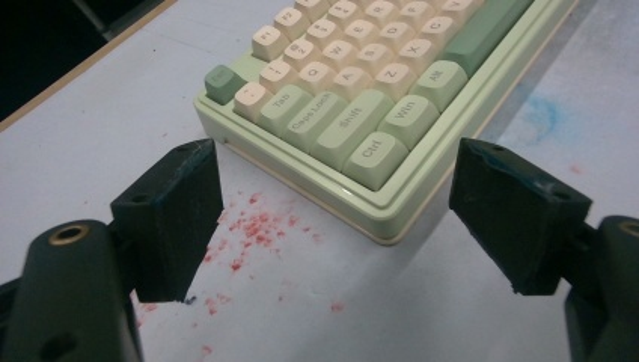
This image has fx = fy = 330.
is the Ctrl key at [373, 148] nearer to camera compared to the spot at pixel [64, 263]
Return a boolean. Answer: false
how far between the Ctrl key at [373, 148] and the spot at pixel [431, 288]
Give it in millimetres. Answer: 57
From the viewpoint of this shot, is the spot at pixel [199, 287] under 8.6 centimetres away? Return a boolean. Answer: false
